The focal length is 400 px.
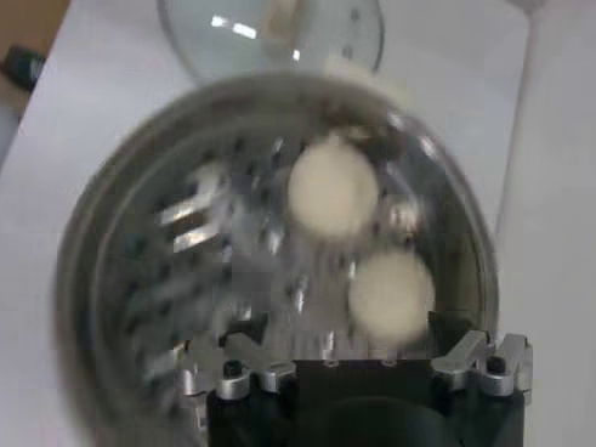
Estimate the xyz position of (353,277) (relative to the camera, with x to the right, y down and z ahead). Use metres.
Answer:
(0.047, 0.045, 0.333)

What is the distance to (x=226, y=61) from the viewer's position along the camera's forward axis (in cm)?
49.3

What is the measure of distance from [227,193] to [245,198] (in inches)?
0.58

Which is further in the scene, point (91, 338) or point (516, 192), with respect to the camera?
point (516, 192)

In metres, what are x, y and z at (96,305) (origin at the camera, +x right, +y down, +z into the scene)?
(-0.136, 0.056, 0.282)

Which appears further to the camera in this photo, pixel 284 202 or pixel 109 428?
pixel 284 202

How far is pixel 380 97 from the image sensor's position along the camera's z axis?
28.6cm

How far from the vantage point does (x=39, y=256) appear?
42.6cm

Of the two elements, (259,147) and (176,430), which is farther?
(259,147)

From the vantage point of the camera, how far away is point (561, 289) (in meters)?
0.458

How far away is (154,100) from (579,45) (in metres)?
0.568

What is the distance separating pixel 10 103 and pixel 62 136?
0.934 metres

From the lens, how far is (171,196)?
0.318 meters

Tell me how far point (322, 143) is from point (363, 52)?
263 millimetres

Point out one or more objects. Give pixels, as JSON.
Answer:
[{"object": "steamer", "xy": [100, 232]}]

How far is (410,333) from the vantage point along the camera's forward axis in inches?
12.09

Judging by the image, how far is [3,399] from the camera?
40.2 centimetres

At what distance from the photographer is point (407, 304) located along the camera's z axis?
0.301 meters
